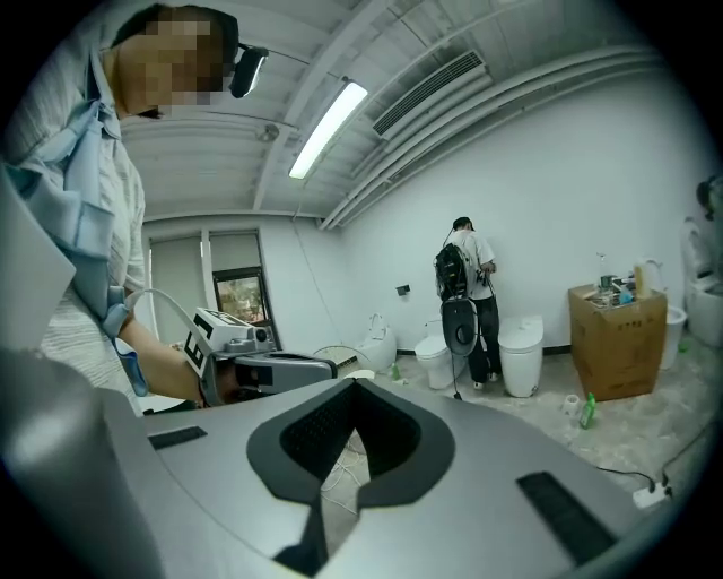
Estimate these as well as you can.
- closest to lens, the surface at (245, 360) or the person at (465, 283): the surface at (245, 360)
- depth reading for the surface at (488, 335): 1.17 m
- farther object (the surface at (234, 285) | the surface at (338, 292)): the surface at (338, 292)
